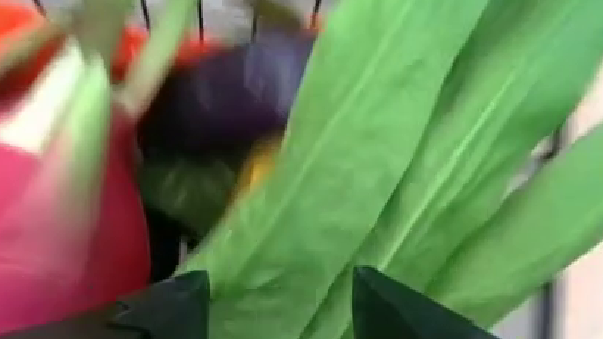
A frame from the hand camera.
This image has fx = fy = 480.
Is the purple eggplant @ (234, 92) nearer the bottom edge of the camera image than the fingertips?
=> No.
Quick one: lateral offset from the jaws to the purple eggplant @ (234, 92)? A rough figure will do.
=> Left 10 millimetres.
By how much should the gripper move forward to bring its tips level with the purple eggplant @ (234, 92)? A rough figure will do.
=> About 86 millimetres.
